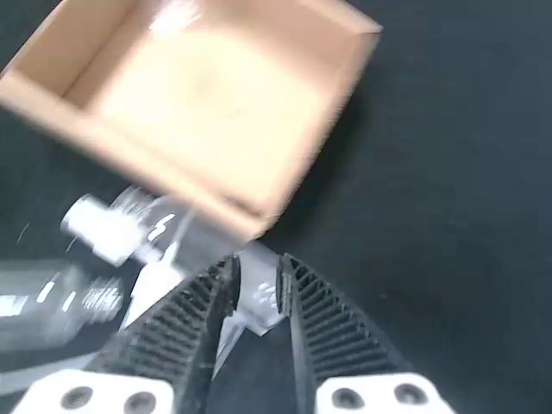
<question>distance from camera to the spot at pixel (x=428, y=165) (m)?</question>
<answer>Its depth is about 0.284m.</answer>
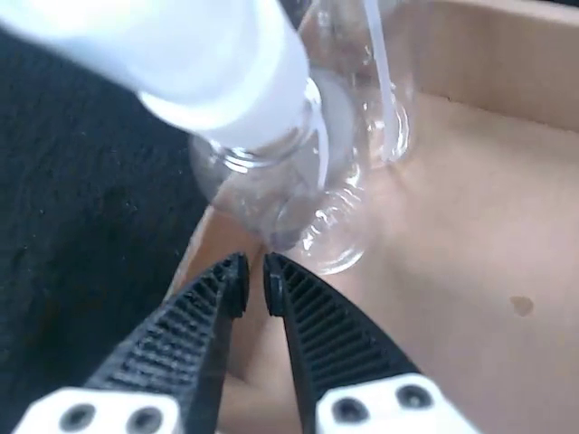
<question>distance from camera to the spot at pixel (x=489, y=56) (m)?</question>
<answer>Its depth is about 0.132m.</answer>
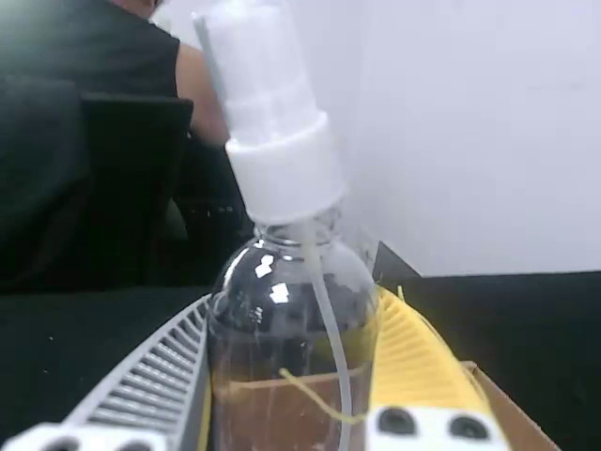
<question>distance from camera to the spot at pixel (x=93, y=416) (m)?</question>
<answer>Its depth is about 0.079m.</answer>
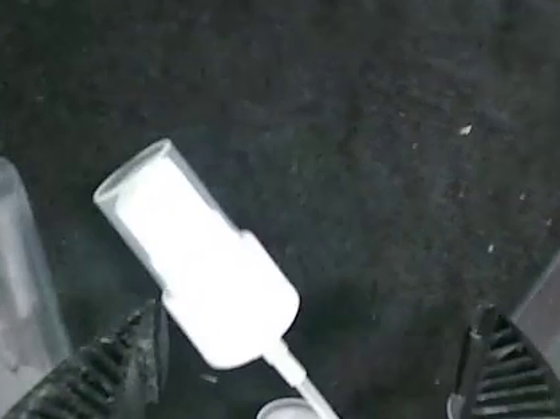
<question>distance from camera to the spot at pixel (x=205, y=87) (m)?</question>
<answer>Its depth is about 0.120m.</answer>
